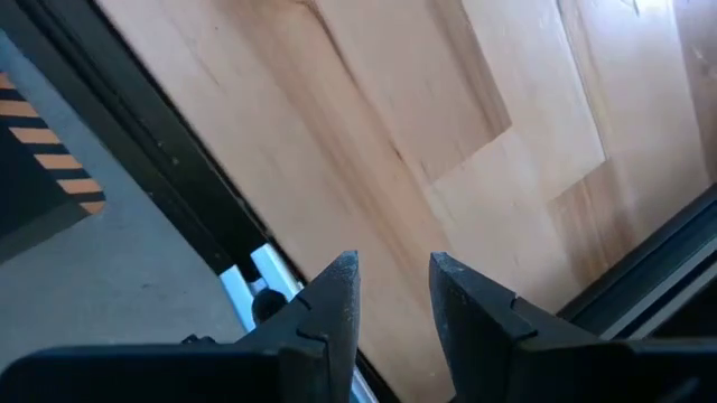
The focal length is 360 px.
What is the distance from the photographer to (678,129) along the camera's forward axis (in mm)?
164

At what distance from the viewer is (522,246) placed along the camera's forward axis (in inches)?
5.95

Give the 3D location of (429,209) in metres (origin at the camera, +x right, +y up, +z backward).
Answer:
(0.024, -0.003, -0.134)

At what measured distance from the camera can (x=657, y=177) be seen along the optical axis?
166mm

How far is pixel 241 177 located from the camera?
0.112 metres

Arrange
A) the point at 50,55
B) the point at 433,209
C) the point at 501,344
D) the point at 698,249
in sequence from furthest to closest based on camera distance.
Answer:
the point at 698,249 → the point at 433,209 → the point at 50,55 → the point at 501,344

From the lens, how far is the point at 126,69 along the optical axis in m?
0.097

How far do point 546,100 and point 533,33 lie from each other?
0.025m

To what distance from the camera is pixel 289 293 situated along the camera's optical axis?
11.2cm

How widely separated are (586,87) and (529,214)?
0.055 m

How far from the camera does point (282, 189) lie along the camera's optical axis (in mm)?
117

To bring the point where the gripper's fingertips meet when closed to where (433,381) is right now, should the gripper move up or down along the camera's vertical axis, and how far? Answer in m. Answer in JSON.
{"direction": "down", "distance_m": 0.057}

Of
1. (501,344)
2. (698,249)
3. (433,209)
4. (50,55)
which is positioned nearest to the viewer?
(501,344)

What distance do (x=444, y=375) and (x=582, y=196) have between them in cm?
9.7

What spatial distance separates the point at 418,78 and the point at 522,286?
98mm

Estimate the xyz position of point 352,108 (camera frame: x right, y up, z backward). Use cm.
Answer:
(-0.4, 3.1, -11.7)

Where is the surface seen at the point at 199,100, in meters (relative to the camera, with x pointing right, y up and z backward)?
(-0.047, 0.030, -0.104)

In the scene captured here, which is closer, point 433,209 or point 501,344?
point 501,344

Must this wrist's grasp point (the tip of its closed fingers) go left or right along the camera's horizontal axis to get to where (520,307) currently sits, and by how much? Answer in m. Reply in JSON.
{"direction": "right", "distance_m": 0.020}

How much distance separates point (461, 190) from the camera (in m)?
0.136

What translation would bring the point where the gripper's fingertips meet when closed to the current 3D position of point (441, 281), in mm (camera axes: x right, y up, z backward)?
(9, -1, 17)

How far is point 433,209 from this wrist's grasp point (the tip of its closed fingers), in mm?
34

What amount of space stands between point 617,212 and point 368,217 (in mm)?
120

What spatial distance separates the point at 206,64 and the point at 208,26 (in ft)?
0.034

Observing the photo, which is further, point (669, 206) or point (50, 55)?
point (669, 206)

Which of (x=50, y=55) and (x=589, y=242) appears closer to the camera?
(x=50, y=55)

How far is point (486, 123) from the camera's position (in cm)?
13.3
